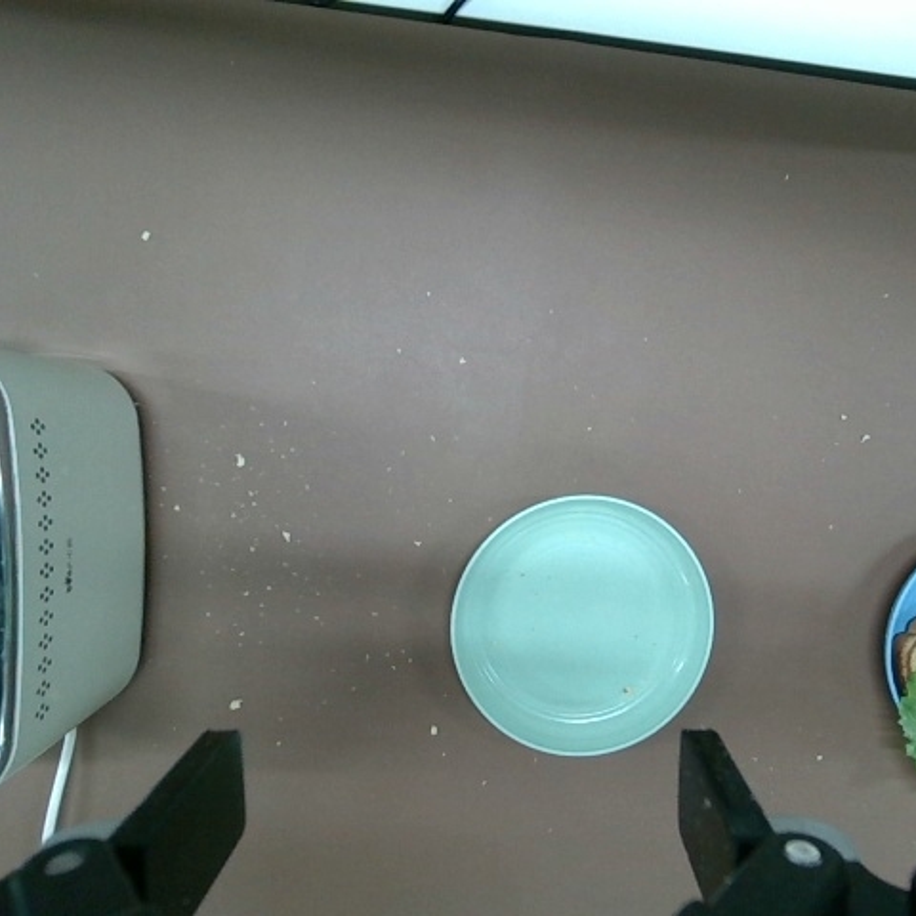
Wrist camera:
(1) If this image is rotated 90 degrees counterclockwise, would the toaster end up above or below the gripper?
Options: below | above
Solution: below
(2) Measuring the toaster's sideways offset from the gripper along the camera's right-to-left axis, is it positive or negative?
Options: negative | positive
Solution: positive
